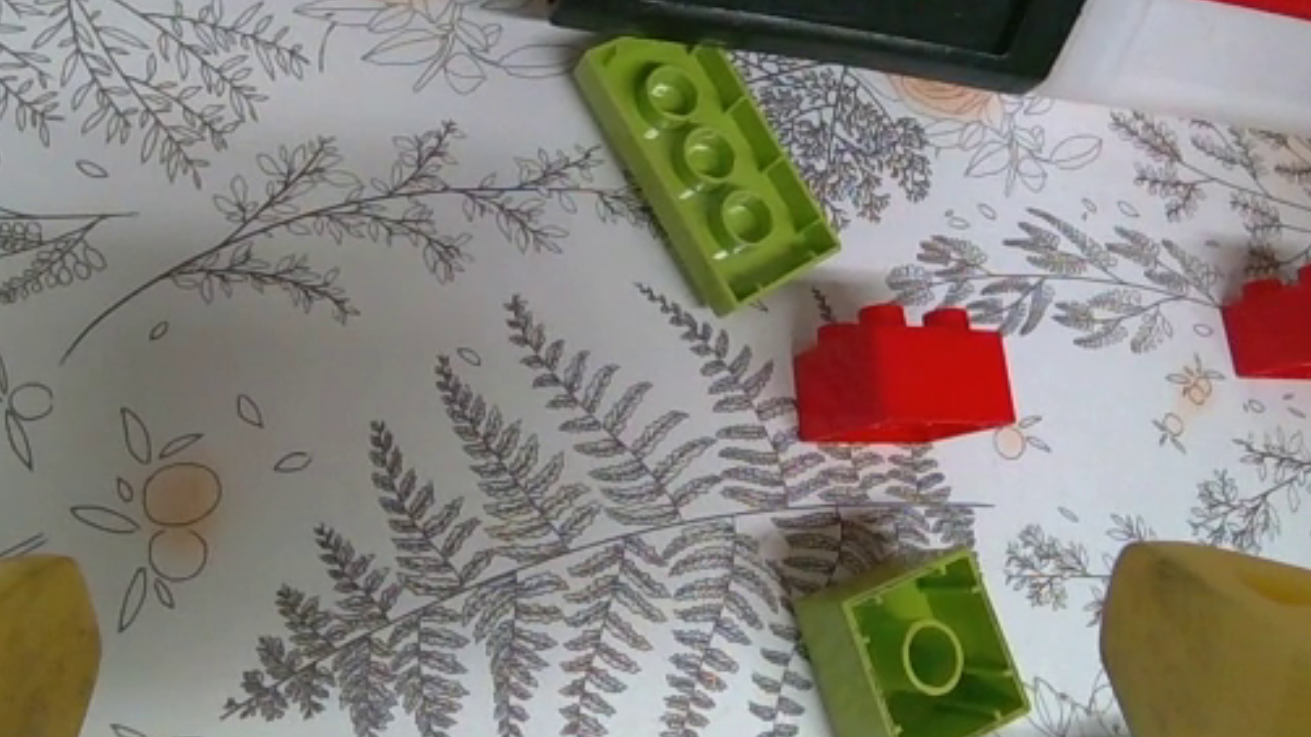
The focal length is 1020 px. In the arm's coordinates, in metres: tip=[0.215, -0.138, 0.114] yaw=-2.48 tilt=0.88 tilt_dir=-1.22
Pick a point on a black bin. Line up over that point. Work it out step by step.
Black bin: at (831, 27)
Going straight down, the gripper lands at: (400, 611)
Offset right in the picture ≈ 0.080 m
Offset up in the picture ≈ 0.115 m
Picture right, in the arm's axes = (cos(yaw), sin(yaw)) = (cos(-2.48), sin(-2.48)) = (-0.789, -0.614)
Picture up, in the arm's axes = (-sin(yaw), cos(yaw)) = (0.614, -0.789)
Move = offset right · picture right + offset up · picture up = 0.080 · (-0.789, -0.614) + 0.115 · (0.614, -0.789) = (0.007, -0.140) m
Target = tip + move = (0.215, -0.138) + (0.007, -0.140) = (0.222, -0.278) m
Distance to move = √(0.007² + (-0.140)²) = 0.140 m
Lined up to begin with (within 0.02 m)? 0.140 ≥ 0.02, so no
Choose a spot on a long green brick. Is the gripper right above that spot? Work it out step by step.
Long green brick: at (706, 173)
Going straight down, the gripper lands at: (400, 611)
Offset right in the picture ≈ 0.062 m
Offset up in the picture ≈ 0.089 m
Picture right, in the arm's axes = (cos(yaw), sin(yaw)) = (cos(-2.48), sin(-2.48)) = (-0.789, -0.614)
Picture up, in the arm's axes = (-sin(yaw), cos(yaw)) = (0.614, -0.789)
Move = offset right · picture right + offset up · picture up = 0.062 · (-0.789, -0.614) + 0.089 · (0.614, -0.789) = (0.006, -0.108) m
Target = tip + move = (0.215, -0.138) + (0.006, -0.108) = (0.221, -0.246) m
Distance to move = √(0.006² + (-0.108)²) = 0.108 m
Lined up (within 0.02 m)? 0.108 ≥ 0.02, so no
